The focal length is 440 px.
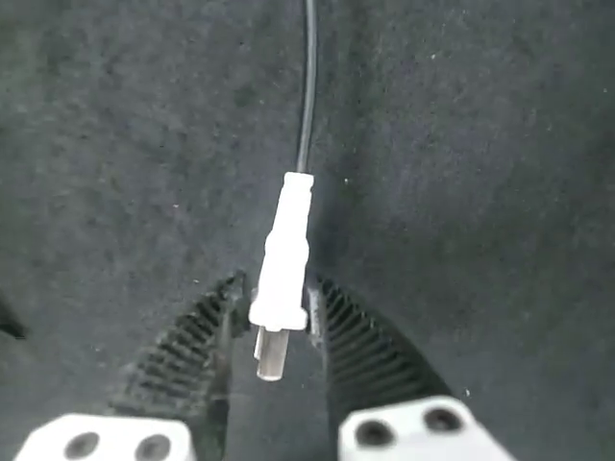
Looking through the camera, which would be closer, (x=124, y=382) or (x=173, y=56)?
(x=124, y=382)

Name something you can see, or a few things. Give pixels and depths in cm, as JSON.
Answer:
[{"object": "white two-prong plug", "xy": [285, 226], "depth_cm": 12.0}]

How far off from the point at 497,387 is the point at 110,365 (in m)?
0.143

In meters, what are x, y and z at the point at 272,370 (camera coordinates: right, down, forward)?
(-0.008, 0.041, 0.123)

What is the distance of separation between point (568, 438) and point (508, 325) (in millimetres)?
58

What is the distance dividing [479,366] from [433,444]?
10.0 centimetres

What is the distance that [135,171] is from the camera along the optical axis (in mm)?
141

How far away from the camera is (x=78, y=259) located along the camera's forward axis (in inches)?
5.86

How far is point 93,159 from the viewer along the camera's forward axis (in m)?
0.140

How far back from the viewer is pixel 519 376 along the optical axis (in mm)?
163

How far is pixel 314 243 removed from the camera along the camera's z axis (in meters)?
0.149

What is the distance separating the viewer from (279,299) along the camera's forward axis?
0.118 metres

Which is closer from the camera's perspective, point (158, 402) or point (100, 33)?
point (158, 402)

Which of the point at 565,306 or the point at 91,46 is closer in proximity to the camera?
the point at 91,46

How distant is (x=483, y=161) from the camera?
142 millimetres

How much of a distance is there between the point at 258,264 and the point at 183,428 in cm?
7.8

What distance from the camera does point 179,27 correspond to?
0.130 m

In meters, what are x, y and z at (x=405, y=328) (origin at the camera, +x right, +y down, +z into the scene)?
(0.037, 0.038, 0.158)
